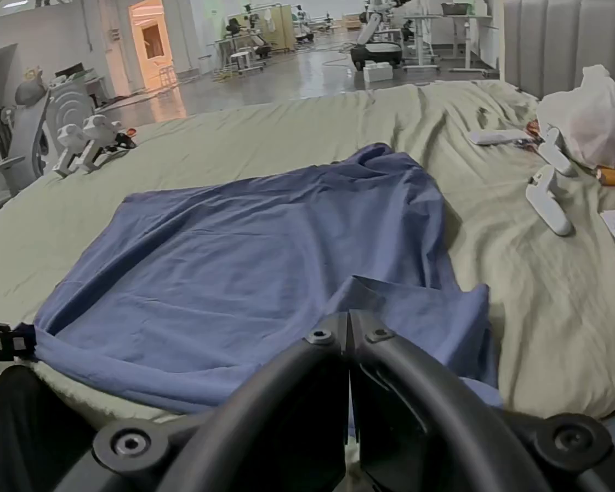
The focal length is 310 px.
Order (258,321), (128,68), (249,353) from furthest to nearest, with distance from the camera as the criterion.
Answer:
(128,68) → (258,321) → (249,353)

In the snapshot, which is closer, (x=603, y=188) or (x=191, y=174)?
(x=603, y=188)

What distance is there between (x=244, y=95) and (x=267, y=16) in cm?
359.0

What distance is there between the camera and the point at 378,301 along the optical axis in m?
0.33

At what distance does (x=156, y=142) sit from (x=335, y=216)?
2.791ft

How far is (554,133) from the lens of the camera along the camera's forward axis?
455 millimetres

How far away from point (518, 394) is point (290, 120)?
892mm

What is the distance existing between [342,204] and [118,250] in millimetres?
410

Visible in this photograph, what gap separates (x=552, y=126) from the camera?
47.2 cm

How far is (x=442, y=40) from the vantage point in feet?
13.07

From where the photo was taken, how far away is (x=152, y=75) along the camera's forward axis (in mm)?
6151

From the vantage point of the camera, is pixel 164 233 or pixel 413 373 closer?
pixel 413 373

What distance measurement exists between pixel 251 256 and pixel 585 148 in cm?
60.9

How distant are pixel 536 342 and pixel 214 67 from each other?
7.47 meters

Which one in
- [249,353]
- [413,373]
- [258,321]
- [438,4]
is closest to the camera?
[413,373]

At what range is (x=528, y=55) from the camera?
672mm

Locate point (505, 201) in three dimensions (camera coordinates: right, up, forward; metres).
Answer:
(0.309, 0.059, 0.419)

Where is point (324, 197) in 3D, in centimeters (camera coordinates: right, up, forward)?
(2.8, 8.0, 51.1)

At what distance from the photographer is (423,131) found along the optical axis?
2.154 ft

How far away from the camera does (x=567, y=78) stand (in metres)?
0.52

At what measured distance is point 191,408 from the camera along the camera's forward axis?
0.27 m

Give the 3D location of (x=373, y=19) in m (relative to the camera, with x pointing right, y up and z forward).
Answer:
(0.788, 2.895, 3.214)

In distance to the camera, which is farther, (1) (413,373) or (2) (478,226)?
(2) (478,226)
